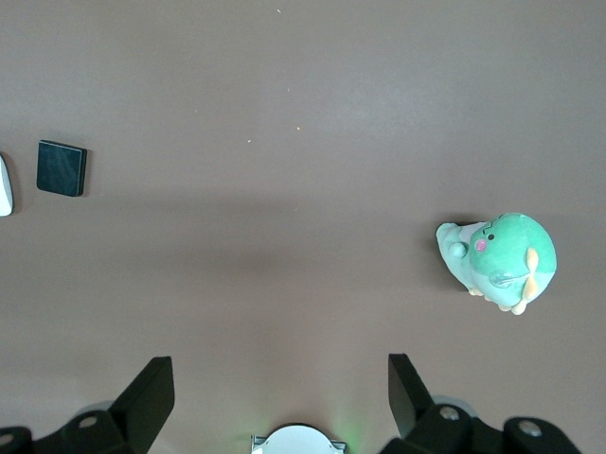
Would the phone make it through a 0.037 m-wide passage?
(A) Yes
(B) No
B
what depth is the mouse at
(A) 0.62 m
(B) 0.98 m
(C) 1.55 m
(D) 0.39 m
A
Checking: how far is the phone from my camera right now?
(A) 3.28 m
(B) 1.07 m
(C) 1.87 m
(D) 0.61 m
D
